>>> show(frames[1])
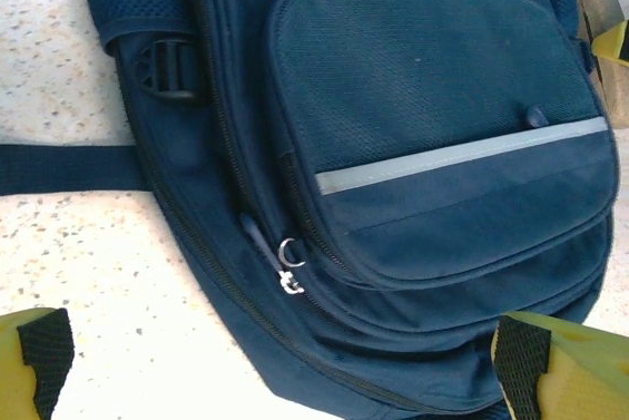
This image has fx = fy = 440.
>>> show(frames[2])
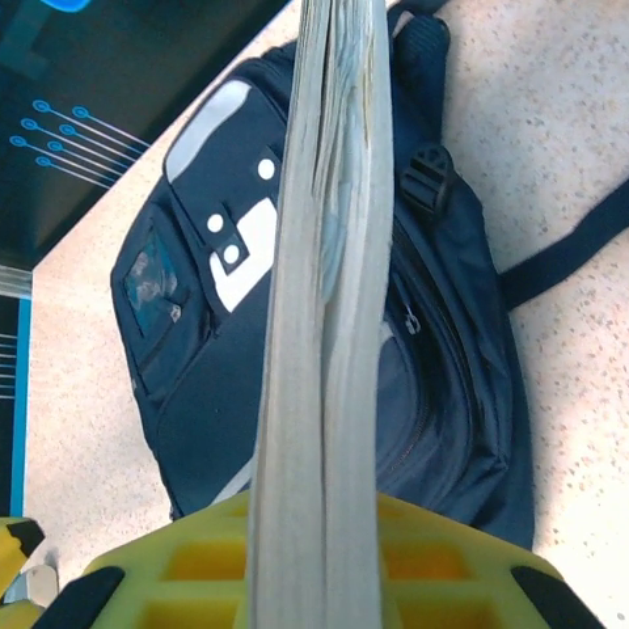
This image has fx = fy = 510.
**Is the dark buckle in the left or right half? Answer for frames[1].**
left

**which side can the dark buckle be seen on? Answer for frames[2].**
right

